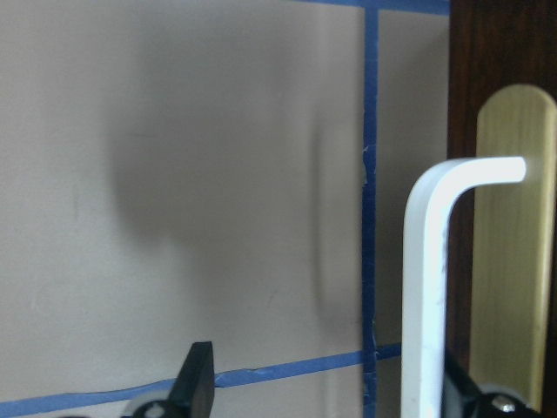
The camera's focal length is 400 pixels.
1. what is distance of the spot at pixel <224, 38> to the camera
Approximately 23.9 cm.
2. what is distance of the spot at pixel <210, 232> to the camera
Approximately 25.1 cm.
3. what is distance of the spot at pixel <242, 92> to the camera
Approximately 24.6 cm.
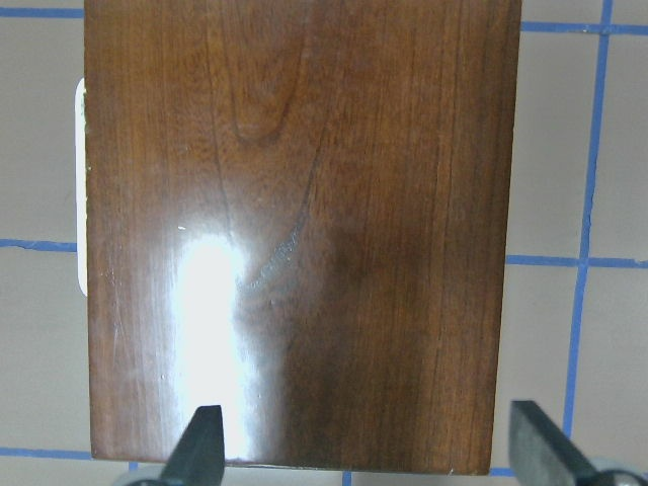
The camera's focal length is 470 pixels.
4. what is distance of the spot at pixel <16, 143> to the camera
Approximately 49.7 cm.
5. what is distance of the spot at pixel <535, 264> to the camera
Approximately 50.5 cm.
6. what is distance of the spot at pixel <73, 403> to the camera
Approximately 52.3 cm.
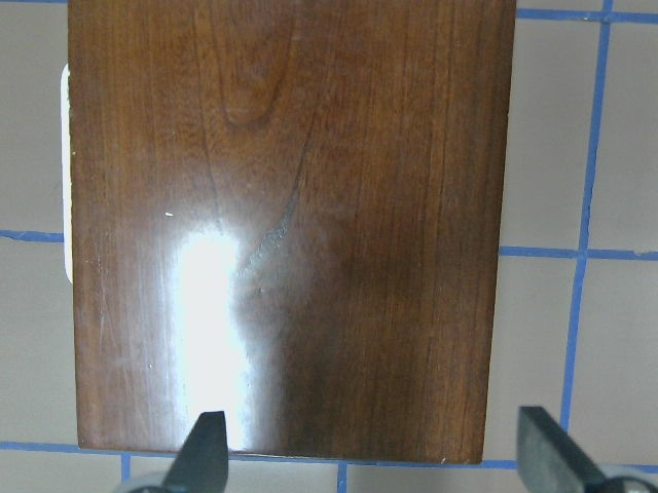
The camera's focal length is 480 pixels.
7. what is distance of the spot at pixel <3, 171> to the camera
Approximately 49.6 cm.
8. what is distance of the spot at pixel <546, 154> to the camera
Approximately 49.2 cm.
9. what is distance of the spot at pixel <23, 196> to the camera
Approximately 49.9 cm.
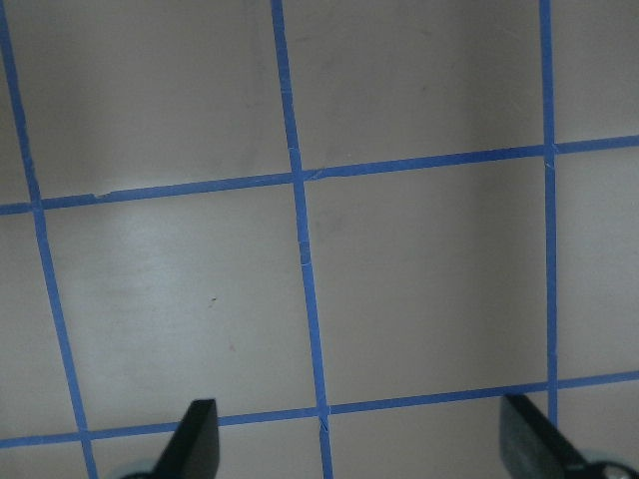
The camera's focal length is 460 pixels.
10. what is distance of the spot at pixel <381, 181> to the camera
Approximately 44.4 cm.
11. what is distance of the spot at pixel <580, 327> to the camera
Approximately 47.4 cm.
12. what is distance of the spot at pixel <209, 440> to the camera
Approximately 13.5 cm.
